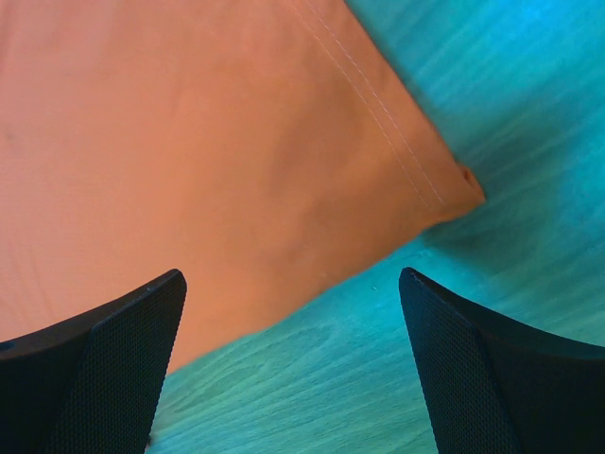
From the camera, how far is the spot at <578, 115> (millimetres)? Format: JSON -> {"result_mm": 123}
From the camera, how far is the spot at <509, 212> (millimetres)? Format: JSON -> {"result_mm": 142}
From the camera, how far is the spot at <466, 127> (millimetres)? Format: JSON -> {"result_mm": 141}
